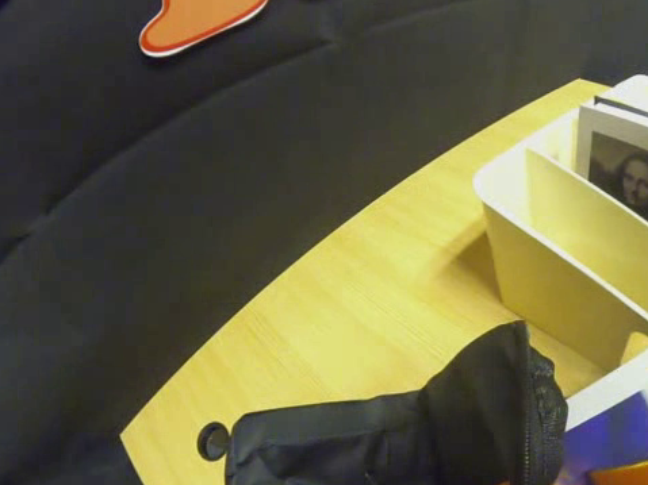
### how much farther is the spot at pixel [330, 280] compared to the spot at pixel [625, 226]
about 11.0 inches

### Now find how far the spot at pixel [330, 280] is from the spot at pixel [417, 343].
about 7.1 inches

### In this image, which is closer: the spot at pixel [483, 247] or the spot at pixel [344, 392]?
the spot at pixel [344, 392]

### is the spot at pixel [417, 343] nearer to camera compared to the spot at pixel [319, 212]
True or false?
true

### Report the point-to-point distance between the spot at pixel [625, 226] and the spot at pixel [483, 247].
about 9.0 inches

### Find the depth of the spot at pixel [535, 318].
about 16.8 inches

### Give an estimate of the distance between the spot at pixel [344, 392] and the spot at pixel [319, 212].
about 11.4 inches

